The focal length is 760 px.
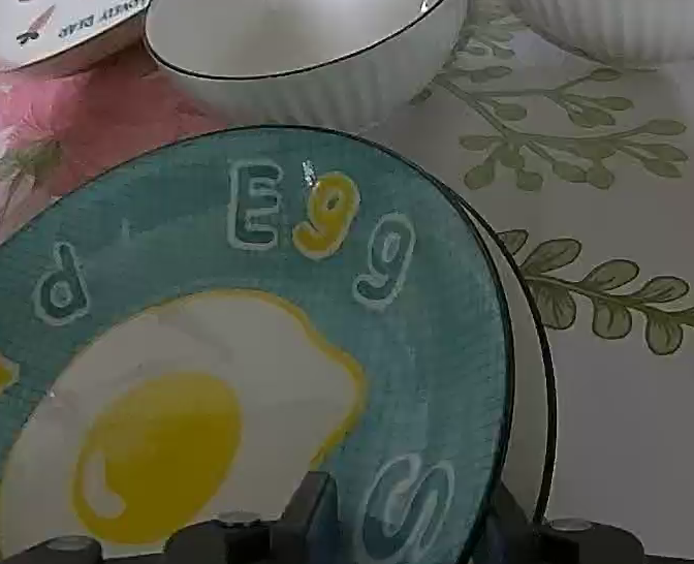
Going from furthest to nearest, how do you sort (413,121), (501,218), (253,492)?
1. (413,121)
2. (501,218)
3. (253,492)

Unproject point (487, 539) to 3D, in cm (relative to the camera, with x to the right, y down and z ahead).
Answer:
(2.0, 3.7, 10.4)

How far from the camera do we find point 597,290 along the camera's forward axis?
21.9 centimetres

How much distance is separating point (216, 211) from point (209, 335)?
0.035m

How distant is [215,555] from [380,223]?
0.364 feet

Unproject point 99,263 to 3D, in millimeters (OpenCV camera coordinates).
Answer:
(-74, -6, 221)

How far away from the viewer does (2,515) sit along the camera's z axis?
0.614ft

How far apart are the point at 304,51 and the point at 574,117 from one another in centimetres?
11.2

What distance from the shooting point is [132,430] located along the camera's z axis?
0.641 ft

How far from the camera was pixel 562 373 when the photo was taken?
20.5 cm

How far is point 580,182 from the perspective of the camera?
24.5 cm

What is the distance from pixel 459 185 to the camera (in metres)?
0.256

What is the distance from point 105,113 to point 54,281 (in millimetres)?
139

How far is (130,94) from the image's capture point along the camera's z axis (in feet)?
1.107

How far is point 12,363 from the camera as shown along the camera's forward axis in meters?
0.212

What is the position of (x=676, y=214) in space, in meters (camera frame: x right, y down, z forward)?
(0.105, -0.022, 0.229)

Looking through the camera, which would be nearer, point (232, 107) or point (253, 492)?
point (253, 492)

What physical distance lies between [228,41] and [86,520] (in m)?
0.188

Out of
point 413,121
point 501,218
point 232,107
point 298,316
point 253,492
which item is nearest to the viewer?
point 253,492

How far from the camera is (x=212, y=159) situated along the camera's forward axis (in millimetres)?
214

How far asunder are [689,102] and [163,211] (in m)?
0.187

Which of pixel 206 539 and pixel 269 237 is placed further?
pixel 269 237

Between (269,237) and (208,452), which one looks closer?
(208,452)
